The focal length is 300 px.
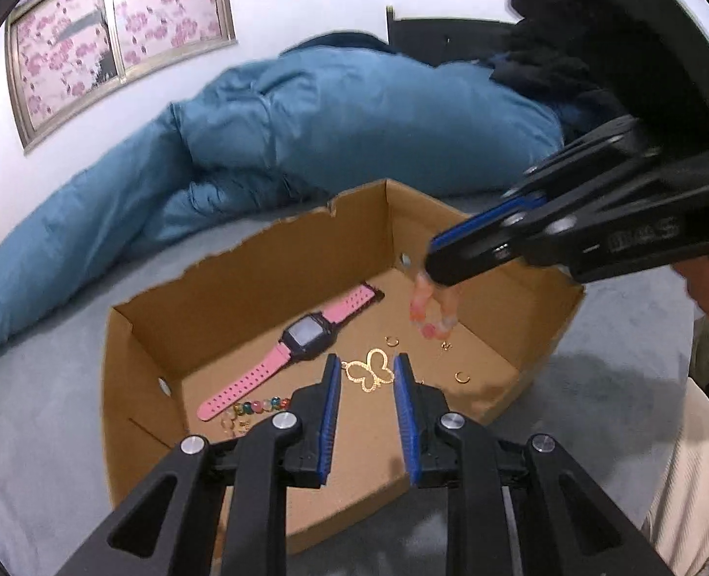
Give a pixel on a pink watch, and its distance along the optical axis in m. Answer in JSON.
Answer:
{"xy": [284, 360], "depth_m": 0.270}

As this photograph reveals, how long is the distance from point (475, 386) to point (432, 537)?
0.433 feet

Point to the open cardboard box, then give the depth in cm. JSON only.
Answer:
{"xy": [123, 355], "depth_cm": 18.3}

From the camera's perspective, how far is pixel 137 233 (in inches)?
17.93

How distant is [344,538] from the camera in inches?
6.13

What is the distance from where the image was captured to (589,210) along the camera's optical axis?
0.06 meters

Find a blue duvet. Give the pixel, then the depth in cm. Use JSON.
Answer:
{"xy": [314, 125], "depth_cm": 35.0}

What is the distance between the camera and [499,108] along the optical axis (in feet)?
1.80

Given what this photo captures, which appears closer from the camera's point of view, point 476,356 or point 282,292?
point 476,356

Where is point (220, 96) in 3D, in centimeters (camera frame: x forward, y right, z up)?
(53.6, -30.7, 43.7)

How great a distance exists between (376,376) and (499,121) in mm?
386

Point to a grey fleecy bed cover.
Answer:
(35, 428)

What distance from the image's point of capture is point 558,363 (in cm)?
23.6

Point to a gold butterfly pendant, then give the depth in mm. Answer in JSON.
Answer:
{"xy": [370, 375], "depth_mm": 257}

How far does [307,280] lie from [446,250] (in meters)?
0.20

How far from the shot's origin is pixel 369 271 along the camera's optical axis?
0.34 m

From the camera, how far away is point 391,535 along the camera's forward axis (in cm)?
15.4

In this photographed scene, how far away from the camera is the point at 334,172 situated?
40.4cm

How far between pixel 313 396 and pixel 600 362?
0.29 meters

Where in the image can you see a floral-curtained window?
(113,42)

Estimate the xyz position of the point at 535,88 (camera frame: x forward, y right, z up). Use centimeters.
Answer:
(51.7, 43.5, 49.1)

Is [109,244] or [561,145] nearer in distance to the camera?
[109,244]

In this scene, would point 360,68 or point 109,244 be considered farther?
point 109,244
